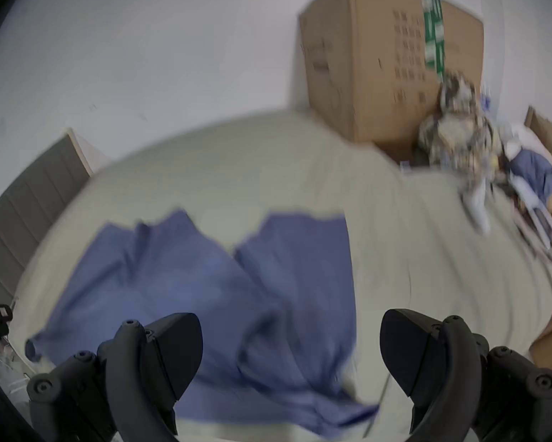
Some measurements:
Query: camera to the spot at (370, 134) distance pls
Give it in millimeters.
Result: approximately 510 mm
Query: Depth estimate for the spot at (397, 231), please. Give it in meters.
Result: approximately 0.292 m
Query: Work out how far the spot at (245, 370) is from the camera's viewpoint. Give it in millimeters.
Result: approximately 173 mm
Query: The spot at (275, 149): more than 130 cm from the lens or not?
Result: no
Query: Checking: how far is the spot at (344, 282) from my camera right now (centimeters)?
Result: approximately 25.4 cm
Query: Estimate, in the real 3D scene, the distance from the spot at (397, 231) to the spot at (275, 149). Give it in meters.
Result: approximately 0.409 m
